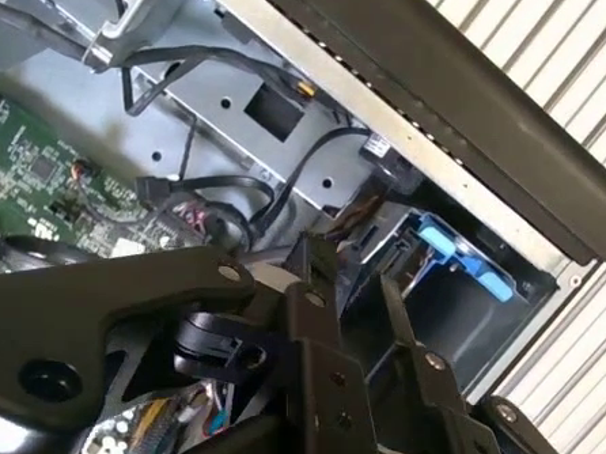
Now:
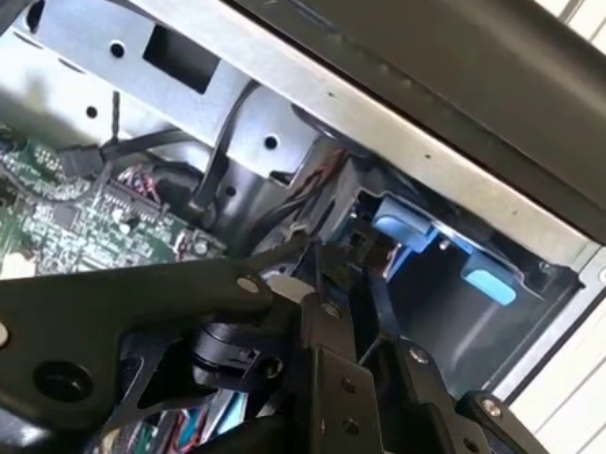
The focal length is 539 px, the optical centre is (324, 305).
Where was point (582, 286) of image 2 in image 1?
[558, 288]
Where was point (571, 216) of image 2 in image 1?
[552, 237]
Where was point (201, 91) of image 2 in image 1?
[282, 141]
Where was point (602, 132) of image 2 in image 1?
[573, 183]
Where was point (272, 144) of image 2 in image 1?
[328, 185]
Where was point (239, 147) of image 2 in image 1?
[303, 185]
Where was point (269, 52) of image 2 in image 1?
[375, 106]
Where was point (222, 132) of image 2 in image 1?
[293, 171]
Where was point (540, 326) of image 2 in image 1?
[527, 319]
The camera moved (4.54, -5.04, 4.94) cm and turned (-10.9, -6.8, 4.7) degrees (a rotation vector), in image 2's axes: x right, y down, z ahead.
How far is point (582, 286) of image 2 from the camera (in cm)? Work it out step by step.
Match in image 1: (558, 288)
Lens distortion: small
Corrected for the turn = (558, 288) rotated by (10.9, 6.8, -4.7) degrees = (640, 155)
Disparity in y = 155 − 286 = -131 px
Pixels from centre = 155 − 305 = -150 px
Depth = (focal length × move down − pixels from centre × move ahead) / disparity = (539 × (-5.04) − (-150) × 4.94) / (-131) = (-2716.56 − (-741)) / (-131) = -1975.56 / (-131) = 15.1 cm
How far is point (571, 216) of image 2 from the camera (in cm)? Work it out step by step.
Match in image 1: (552, 237)
Lens distortion: small
Corrected for the turn = (552, 237) rotated by (10.9, 6.8, -4.7) degrees = (634, 97)
Disparity in y = 97 − 216 = -119 px
Pixels from centre = 97 − 305 = -208 px
Depth = (focal length × move down − pixels from centre × move ahead) / disparity = (539 × (-5.04) − (-208) × 4.94) / (-119) = (-2716.56 − (-1027.52)) / (-119) = -1689.04 / (-119) = 14.2 cm
